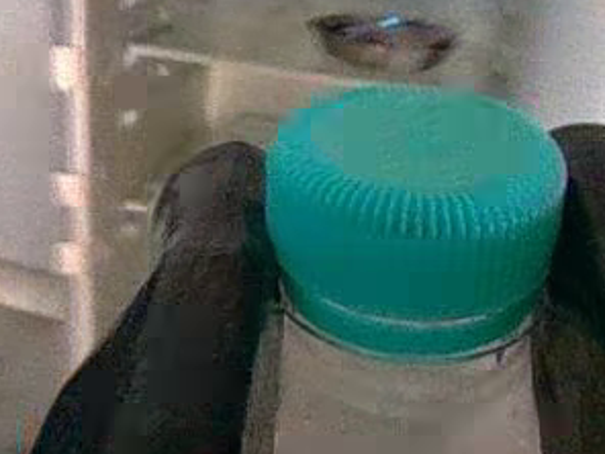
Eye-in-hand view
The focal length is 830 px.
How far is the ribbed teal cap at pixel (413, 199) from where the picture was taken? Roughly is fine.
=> Estimated at 3 in.
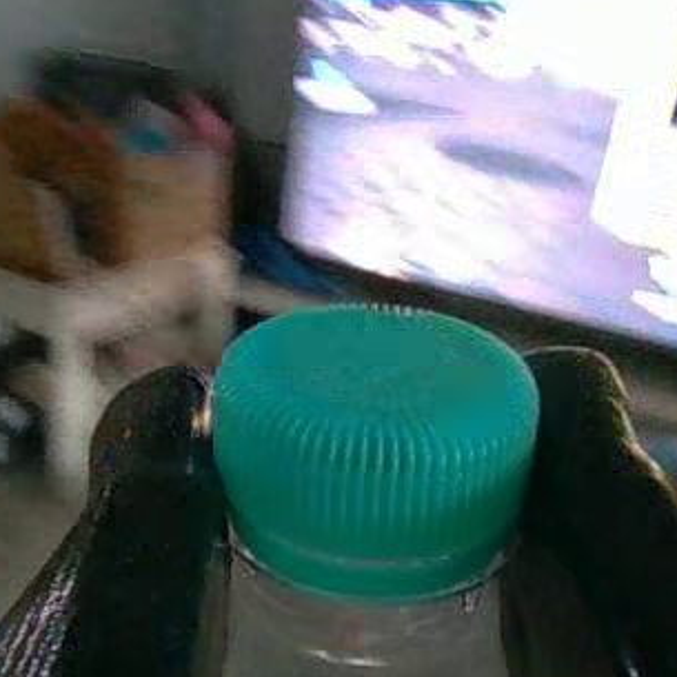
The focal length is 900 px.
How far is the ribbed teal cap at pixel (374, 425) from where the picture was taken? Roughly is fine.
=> Estimated at 3 in.
